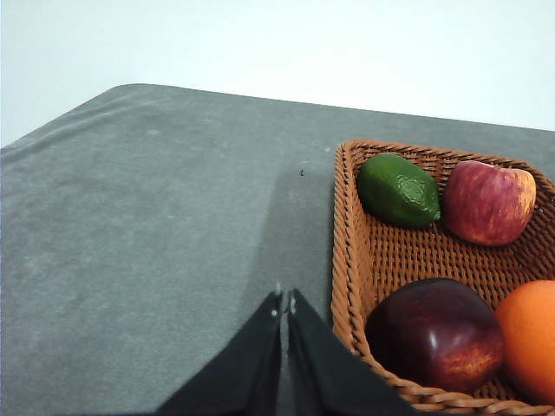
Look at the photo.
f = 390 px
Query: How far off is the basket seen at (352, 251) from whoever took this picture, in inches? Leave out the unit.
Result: 9.5
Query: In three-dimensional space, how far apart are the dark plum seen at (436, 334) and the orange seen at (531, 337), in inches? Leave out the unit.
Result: 2.2
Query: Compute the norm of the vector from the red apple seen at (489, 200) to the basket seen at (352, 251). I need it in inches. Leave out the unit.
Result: 5.8
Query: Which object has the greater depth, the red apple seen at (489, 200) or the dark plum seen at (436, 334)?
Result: red apple
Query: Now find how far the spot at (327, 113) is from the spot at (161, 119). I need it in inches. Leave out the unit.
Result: 10.8
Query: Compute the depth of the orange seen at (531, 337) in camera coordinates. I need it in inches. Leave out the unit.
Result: 8.1
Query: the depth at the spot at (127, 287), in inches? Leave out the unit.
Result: 11.4
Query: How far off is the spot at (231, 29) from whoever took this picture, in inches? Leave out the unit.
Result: 26.1
